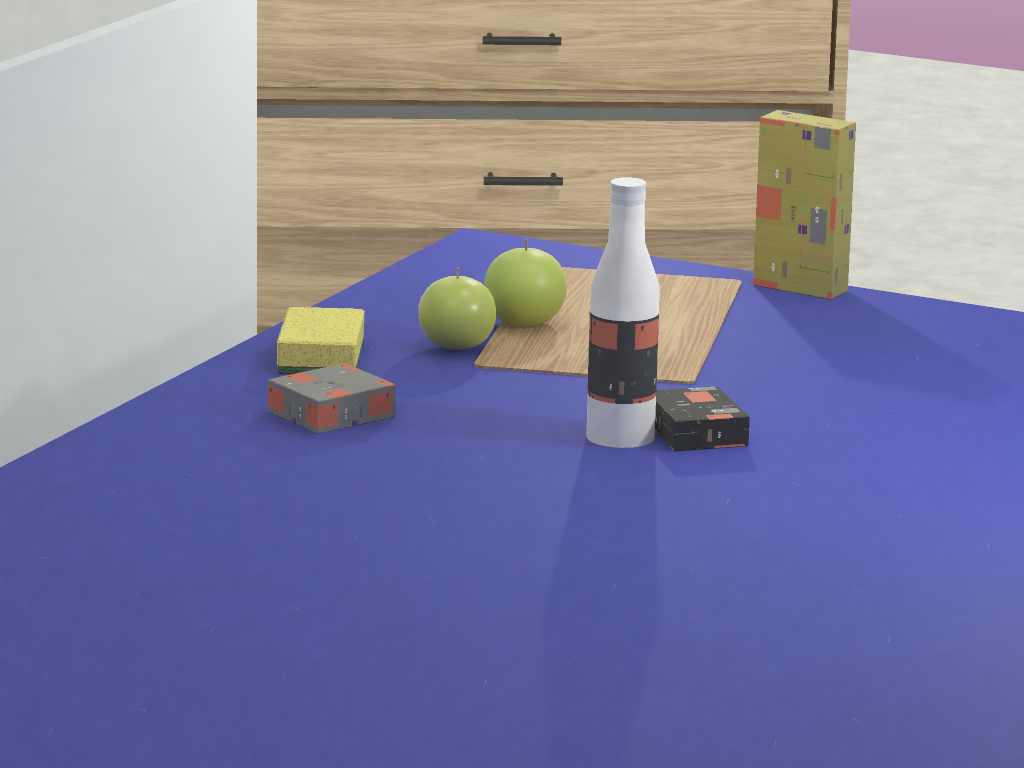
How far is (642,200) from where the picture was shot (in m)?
3.302

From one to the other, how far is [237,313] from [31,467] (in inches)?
35.02

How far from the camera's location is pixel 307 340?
3521 mm

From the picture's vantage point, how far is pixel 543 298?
11.948 ft

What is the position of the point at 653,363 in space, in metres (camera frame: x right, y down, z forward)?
(0.123, -0.018, 3.340)

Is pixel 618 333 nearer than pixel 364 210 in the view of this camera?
Yes

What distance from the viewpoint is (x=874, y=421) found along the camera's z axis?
135.11 inches

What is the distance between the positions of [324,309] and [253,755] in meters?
0.982

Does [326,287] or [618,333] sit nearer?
[618,333]

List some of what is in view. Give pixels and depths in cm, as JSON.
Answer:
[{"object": "box", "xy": [331, 398], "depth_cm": 336.5}, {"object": "sponge", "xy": [319, 338], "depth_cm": 352.8}]

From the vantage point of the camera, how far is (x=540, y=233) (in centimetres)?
514.3

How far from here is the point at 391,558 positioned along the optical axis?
10.082 ft

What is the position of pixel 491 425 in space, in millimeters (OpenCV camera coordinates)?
(-18, 37, 3399)

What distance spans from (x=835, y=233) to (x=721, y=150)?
1259 mm

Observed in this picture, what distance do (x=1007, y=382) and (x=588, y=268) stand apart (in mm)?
519

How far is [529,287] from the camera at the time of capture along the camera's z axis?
11.929 feet

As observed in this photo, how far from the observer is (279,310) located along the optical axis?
5158mm

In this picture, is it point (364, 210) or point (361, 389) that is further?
point (364, 210)
